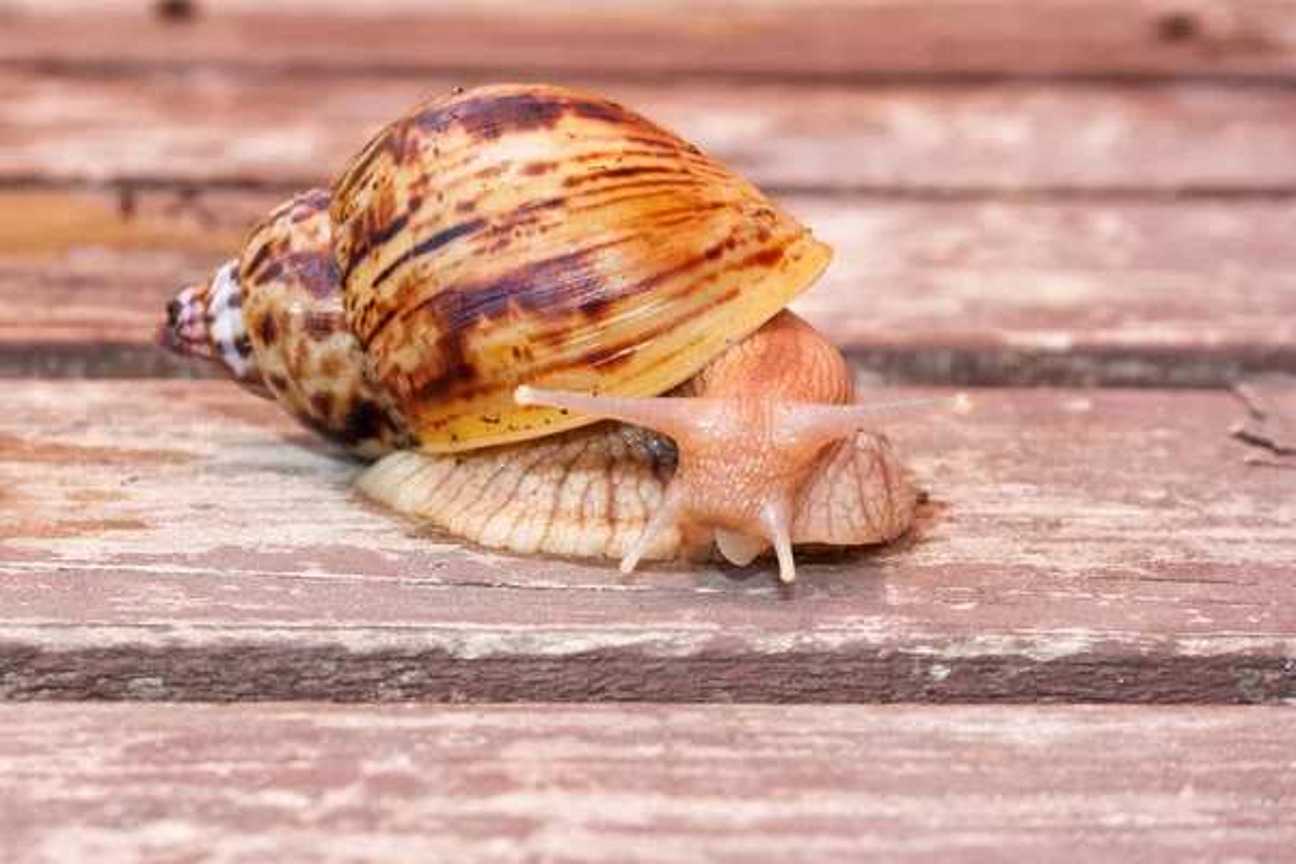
Q: In three-dimensional space, how far apart are the striped shell at column 549, row 258 and the spot at column 929, row 627?
A: 6cm
Q: Given 10cm, is the striped shell at column 549, row 258 nearer the camera than that?
A: no
Q: please estimate depth for the spot at column 355, row 217
A: 25cm
Q: Any idea how far the spot at column 1124, row 493 is from the spot at column 355, row 217?
A: 10cm
Q: In this picture, how far from the camera is the spot at column 646, row 642?
A: 22cm
Q: Looking at this photo, what's the depth of the spot at column 929, row 627?
A: 22cm
